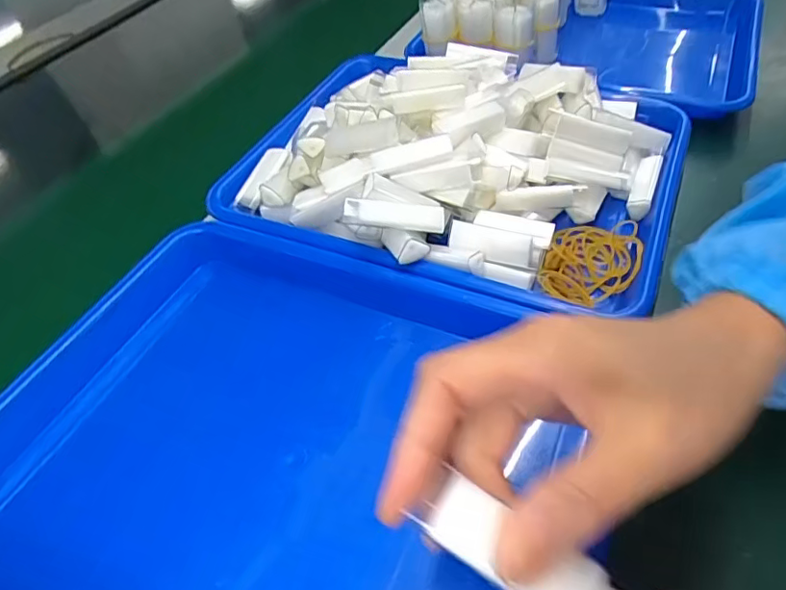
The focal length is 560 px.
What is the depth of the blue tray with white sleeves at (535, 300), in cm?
43.9
